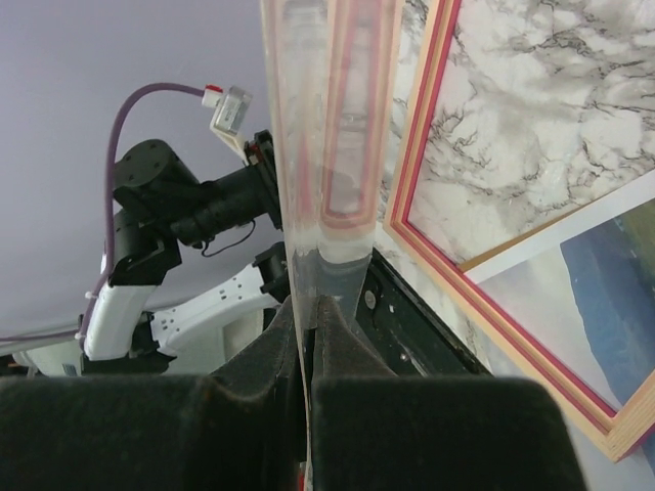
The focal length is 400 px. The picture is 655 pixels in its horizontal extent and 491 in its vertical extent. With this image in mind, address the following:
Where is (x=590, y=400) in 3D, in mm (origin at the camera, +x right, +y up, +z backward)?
(203, -119, -310)

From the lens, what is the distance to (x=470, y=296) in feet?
1.35

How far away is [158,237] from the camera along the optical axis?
17.24 inches

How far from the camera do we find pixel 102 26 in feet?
1.94

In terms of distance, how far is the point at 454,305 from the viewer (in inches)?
17.97

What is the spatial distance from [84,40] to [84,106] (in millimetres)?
99

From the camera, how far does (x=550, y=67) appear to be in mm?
309

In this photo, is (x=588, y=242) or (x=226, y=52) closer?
(x=588, y=242)

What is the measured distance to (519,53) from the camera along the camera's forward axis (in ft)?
1.08

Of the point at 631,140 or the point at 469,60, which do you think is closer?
the point at 631,140

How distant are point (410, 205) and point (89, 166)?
1.831 feet

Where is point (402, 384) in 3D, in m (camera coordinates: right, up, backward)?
(0.006, -0.011, -0.033)

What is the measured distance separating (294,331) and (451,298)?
350mm

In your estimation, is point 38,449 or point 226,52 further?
point 226,52

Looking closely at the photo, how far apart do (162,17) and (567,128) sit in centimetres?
60.4

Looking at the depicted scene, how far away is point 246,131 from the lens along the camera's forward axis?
0.78m

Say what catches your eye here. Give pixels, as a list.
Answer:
- clear sheet [329,123]

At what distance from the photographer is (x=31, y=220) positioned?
698 mm
